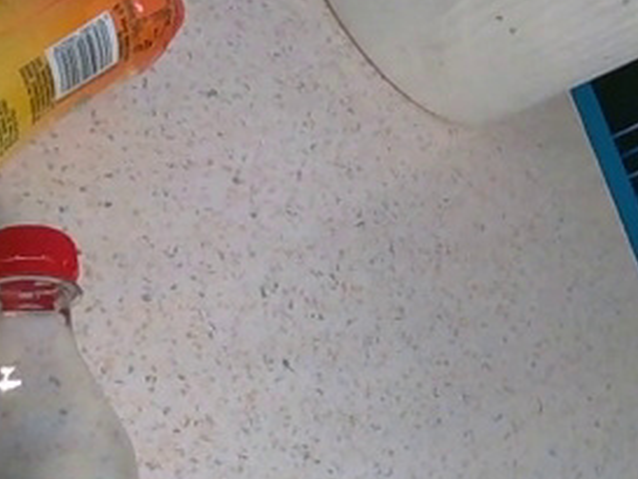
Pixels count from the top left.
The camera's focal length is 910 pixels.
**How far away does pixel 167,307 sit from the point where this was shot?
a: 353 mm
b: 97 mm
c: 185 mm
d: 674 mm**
a

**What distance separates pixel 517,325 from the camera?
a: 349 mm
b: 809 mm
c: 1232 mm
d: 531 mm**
d

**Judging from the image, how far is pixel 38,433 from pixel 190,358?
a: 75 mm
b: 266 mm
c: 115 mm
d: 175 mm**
c

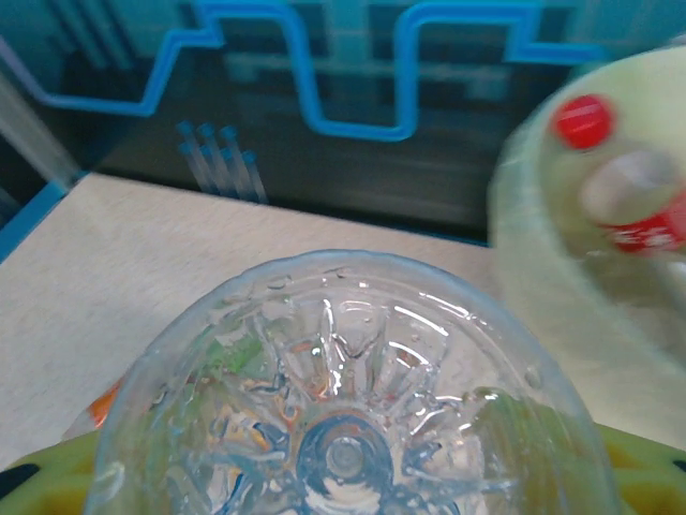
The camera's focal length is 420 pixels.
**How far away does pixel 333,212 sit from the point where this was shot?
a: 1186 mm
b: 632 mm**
b

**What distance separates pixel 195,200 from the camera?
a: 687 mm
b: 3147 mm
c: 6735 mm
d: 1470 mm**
a

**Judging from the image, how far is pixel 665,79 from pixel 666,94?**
10 mm.

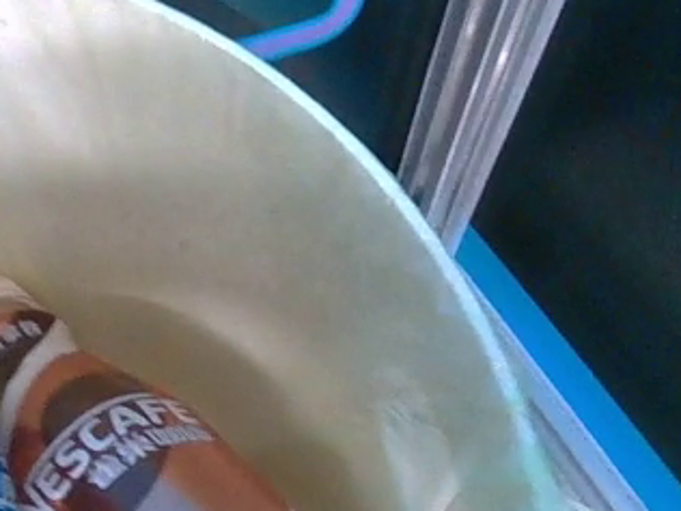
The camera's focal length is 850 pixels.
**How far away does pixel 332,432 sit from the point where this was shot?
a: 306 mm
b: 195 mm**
b

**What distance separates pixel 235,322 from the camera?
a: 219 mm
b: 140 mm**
a

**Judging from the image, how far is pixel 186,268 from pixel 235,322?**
20 mm.

